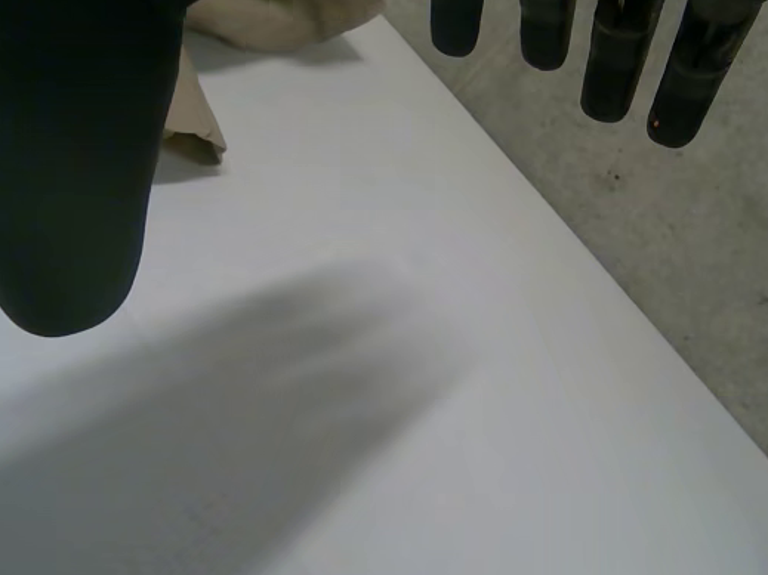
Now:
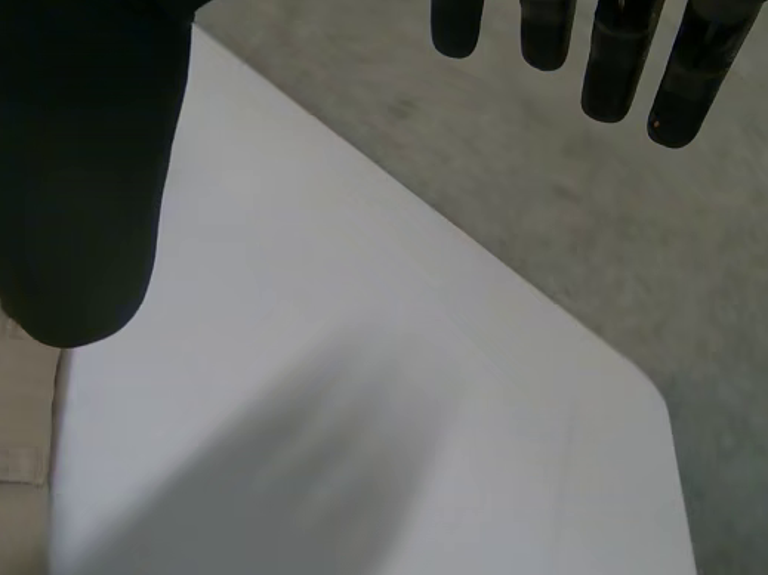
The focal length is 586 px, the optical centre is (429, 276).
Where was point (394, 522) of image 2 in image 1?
out of view
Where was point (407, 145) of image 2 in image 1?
[608, 218]
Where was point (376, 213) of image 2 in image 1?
[576, 284]
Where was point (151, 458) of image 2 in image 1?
[429, 528]
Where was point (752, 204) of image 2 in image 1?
out of view
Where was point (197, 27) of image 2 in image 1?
[425, 65]
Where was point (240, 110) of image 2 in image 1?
[464, 155]
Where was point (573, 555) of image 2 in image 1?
out of view
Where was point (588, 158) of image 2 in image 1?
out of view
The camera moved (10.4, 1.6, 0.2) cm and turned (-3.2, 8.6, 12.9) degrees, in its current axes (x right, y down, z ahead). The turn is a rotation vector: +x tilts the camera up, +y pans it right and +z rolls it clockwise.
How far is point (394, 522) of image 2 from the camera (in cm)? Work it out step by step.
Same point in image 1: out of view, so can't triangulate
Depth by eye ≈ 29.6 cm
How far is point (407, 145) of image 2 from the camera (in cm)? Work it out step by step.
Same point in image 1: (608, 218)
Lens distortion: small
Corrected for the turn = (608, 218) rotated by (3.2, -8.6, -12.9) degrees = (497, 159)
Parallax in x = 497 - 407 = 90 px
Pixels from centre = 497 - 429 = 68 px
Depth = (focal length * move right - pixels from centre * move ahead) / parallax = (586 * 10.4 - 68 * 0.2) / 90 = (6094.4 - 13.6) / 90 = 6080.8 / 90 = 67.6 cm
